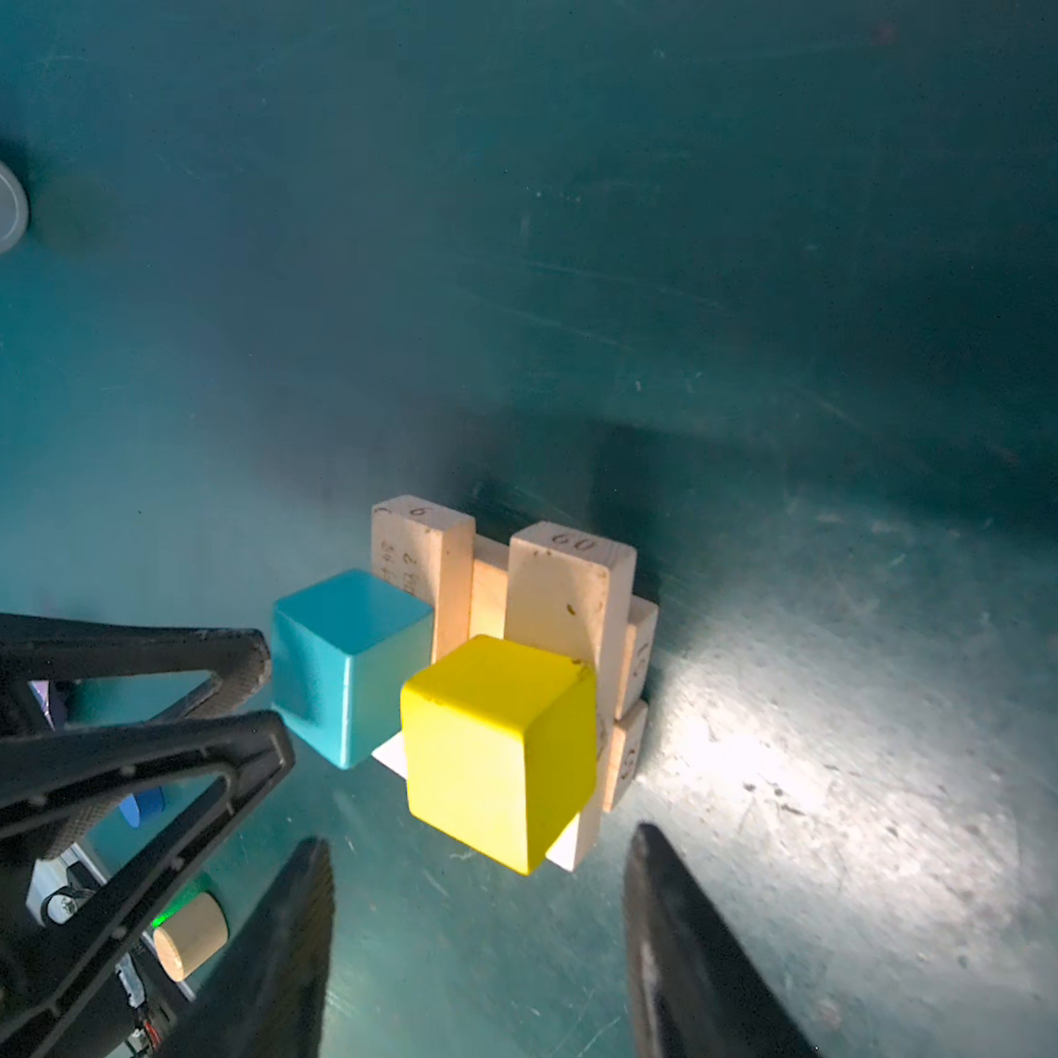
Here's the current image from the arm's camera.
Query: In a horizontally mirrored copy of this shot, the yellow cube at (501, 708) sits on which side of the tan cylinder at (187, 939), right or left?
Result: left
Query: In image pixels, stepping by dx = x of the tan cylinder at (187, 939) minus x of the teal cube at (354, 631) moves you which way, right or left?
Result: left
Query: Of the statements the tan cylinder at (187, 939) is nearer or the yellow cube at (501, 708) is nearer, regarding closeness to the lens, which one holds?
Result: the yellow cube is nearer
